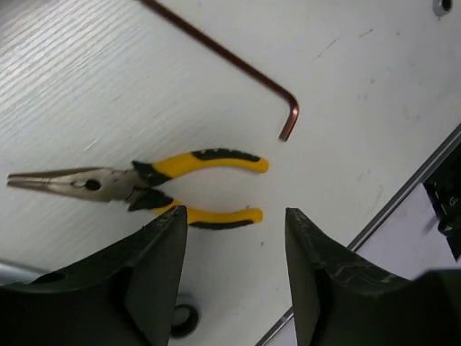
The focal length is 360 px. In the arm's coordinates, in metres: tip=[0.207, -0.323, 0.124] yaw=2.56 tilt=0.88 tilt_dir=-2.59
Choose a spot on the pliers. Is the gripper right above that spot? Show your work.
Pliers: pixel (138, 184)
Going straight down, the gripper lands at: (168, 183)
Gap right in the image: about -0.023 m
Gap up in the image: about 0.003 m
Image right, in the arm's axes = (cos(yaw), sin(yaw)) = (cos(2.56), sin(2.56)) = (-0.836, 0.549)
Image up, in the arm's axes = (-sin(yaw), cos(yaw)) = (-0.549, -0.836)
Move = gap right * image right + gap up * image up = -0.023 * (-0.836, 0.549) + 0.003 * (-0.549, -0.836) = (0.018, -0.015) m
New position = tip + move = (0.207, -0.323) + (0.018, -0.015) = (0.225, -0.338) m
Length of the move = sqrt(0.018^2 + (-0.015)^2) = 0.023 m
Lined up (within 0.02 m)? 0.023 >= 0.02, so no
